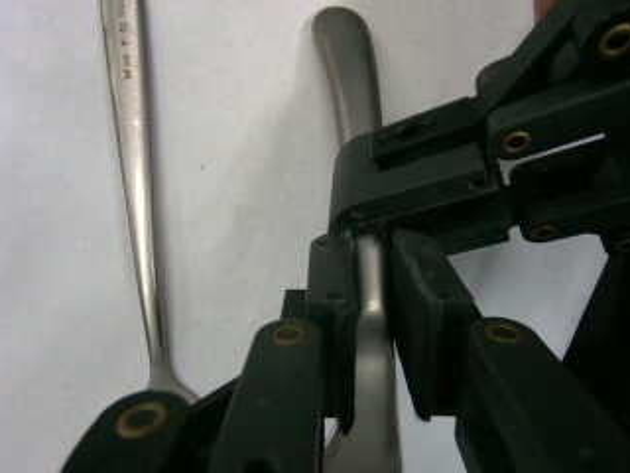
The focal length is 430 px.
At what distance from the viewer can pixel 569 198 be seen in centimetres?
10.2

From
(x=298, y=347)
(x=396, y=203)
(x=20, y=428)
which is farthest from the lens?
(x=20, y=428)

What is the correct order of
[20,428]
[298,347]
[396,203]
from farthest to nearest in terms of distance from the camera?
[20,428] > [396,203] > [298,347]

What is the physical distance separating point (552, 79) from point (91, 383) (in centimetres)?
14.5

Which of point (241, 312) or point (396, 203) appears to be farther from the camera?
point (241, 312)

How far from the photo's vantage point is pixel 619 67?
0.224 ft

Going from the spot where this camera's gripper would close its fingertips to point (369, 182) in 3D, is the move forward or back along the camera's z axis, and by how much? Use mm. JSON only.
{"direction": "back", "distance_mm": 25}

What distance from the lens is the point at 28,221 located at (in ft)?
0.437

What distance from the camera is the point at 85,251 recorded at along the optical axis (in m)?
0.135

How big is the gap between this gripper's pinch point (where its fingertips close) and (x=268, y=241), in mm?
42

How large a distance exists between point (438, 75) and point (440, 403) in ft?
0.399

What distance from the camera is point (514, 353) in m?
0.061

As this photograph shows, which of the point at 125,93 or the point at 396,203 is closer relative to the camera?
the point at 396,203

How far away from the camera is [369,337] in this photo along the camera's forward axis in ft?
0.298

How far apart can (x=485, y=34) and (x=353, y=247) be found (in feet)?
0.376

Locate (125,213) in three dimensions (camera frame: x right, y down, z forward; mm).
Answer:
(-60, -7, 137)

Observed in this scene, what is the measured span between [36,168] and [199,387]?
84 millimetres

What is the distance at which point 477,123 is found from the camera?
88 millimetres

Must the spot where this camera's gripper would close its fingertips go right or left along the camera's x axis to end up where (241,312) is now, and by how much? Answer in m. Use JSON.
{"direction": "left", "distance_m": 0.038}

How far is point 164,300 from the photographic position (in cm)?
13.6

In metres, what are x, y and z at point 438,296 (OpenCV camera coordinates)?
(0.020, 0.010, 0.070)

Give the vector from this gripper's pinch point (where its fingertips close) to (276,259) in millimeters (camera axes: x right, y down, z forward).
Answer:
(-27, 0, 29)

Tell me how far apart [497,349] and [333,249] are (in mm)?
40

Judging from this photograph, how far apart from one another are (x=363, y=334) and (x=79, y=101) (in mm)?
115

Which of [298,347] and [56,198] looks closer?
[298,347]

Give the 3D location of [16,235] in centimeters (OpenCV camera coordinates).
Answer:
(-9.0, 0.0, 13.2)

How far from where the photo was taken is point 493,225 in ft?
0.344
